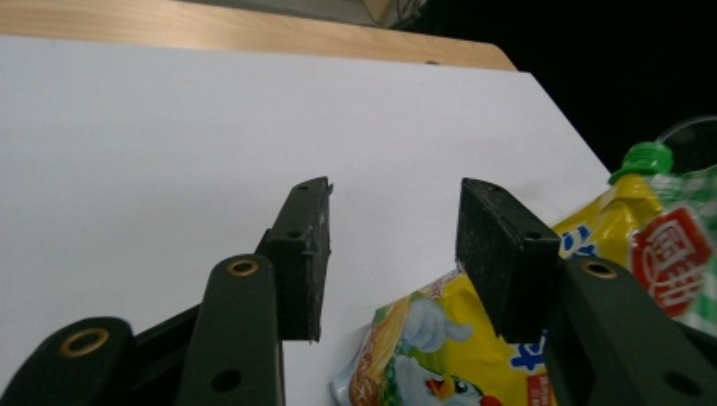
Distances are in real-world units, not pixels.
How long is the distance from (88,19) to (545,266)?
367mm

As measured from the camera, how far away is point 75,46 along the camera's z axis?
0.838 ft

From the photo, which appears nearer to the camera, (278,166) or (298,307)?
(298,307)

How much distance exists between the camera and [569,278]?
0.070 meters

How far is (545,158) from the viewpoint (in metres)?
0.502

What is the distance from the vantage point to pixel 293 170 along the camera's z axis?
287 mm

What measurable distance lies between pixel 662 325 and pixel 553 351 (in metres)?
0.021

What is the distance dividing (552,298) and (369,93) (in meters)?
0.342

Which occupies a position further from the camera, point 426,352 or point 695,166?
point 695,166

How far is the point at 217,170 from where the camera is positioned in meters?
0.254

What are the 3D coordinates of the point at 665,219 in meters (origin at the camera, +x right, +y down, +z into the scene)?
(0.116, 0.006, 0.136)

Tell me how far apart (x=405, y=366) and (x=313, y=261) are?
123mm

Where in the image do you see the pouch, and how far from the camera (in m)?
(472, 337), 0.163 m

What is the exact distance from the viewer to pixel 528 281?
7.7cm

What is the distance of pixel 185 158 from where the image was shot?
0.813 ft

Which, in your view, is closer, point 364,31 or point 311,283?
point 311,283

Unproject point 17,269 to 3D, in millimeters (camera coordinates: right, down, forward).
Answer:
(-165, 33, 177)

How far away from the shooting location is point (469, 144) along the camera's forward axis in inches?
16.94
